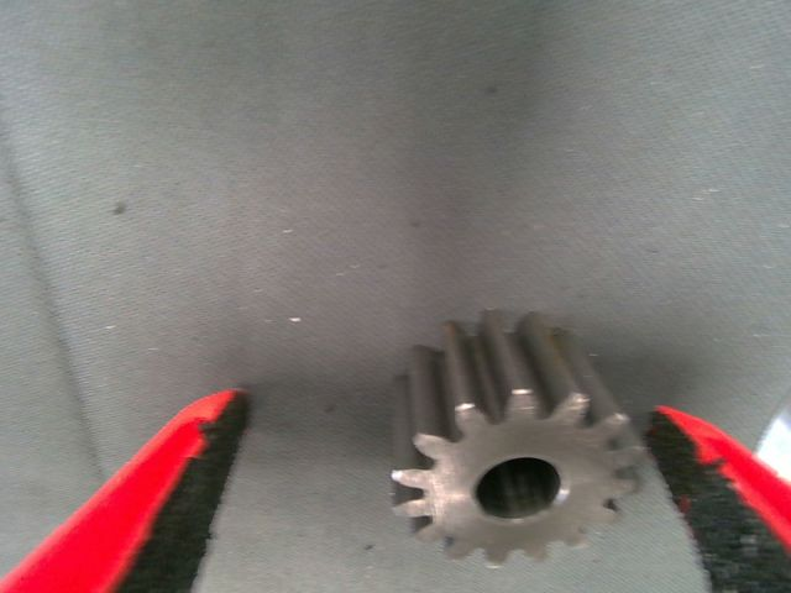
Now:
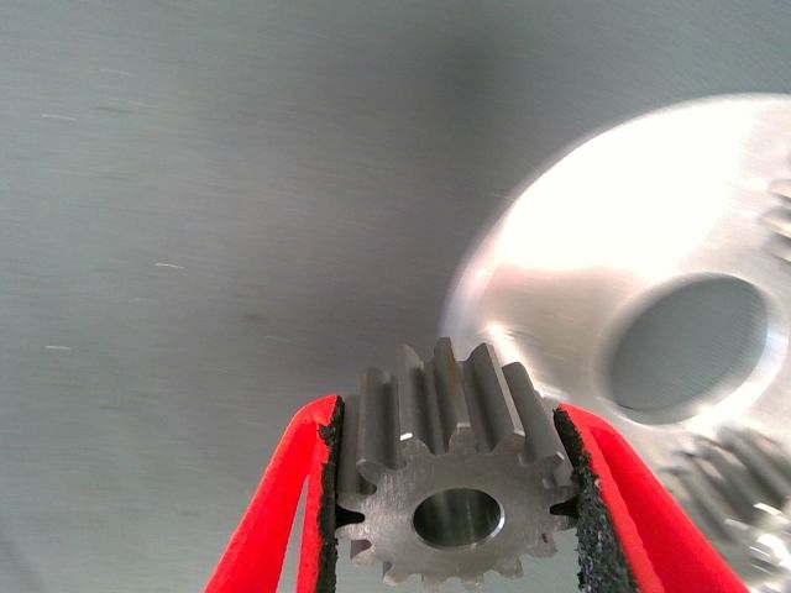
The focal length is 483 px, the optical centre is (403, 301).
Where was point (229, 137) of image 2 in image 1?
[674, 66]
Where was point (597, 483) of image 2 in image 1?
on the gripper
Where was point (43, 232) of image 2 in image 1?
[345, 153]
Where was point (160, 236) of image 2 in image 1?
[506, 192]
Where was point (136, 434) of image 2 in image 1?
[345, 446]
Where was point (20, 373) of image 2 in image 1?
[225, 346]
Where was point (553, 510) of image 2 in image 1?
on the gripper
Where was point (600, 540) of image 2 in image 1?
on the gripper
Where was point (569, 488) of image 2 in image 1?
on the gripper
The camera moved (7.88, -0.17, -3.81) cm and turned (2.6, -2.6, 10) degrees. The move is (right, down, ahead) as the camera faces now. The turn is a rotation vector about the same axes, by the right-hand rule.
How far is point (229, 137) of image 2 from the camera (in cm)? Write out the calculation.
Match in image 1: (674, 66)
Lens distortion: small
With the camera's turn undone = (674, 66) rotated by (-2.6, 2.6, -10) degrees = (653, 42)
Parallax in x = 653 − 229 = 424 px
Pixels from centre = 653 − 403 = 250 px
Depth = (focal length × move right − pixels from centre × move ahead) ÷ parallax = (483 × 7.88 − 250 × (-3.81)) ÷ 424 = (3806.04 − (-952.5)) ÷ 424 = 4758.54 ÷ 424 = 11.2 cm
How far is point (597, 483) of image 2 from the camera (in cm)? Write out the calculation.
Match in image 1: it moves with the camera, so can't triangulate
Depth by eye ≈ 7.3 cm
